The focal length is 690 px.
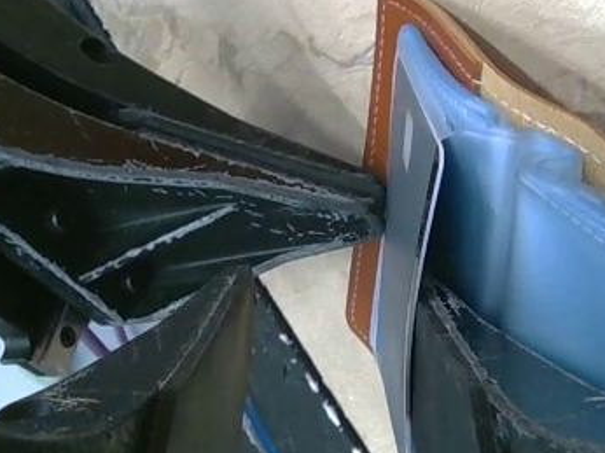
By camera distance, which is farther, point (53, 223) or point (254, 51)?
point (254, 51)

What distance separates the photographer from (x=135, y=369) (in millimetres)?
89

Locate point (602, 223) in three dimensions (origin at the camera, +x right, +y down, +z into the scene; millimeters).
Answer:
(46, -1, 103)

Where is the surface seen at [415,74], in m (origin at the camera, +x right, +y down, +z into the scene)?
(0.023, -0.031, 0.137)

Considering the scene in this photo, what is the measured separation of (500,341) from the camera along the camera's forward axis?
0.10 m

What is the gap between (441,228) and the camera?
0.13m

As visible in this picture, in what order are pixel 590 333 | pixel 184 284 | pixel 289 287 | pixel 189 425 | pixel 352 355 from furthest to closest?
pixel 289 287 → pixel 352 355 → pixel 184 284 → pixel 590 333 → pixel 189 425

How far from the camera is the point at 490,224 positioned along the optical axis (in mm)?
118

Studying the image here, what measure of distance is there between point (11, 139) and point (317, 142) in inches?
3.54

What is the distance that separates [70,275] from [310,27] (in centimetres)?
9.4

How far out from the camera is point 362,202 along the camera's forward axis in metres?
0.17

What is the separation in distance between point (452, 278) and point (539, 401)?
0.06 m

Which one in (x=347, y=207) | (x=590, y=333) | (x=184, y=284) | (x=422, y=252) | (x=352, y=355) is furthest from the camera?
(x=352, y=355)

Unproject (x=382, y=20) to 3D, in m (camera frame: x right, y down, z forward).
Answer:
(0.019, -0.049, 0.159)

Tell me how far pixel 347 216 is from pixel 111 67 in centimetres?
6.7

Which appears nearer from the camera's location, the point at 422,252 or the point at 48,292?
the point at 422,252

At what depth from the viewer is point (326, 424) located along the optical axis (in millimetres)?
242

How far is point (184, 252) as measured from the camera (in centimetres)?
18.8

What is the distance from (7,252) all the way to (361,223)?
8.7 cm

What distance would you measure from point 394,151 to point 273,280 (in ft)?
0.36

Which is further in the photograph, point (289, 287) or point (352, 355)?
point (289, 287)

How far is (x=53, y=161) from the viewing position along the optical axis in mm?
148

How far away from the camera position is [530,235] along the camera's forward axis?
0.11m
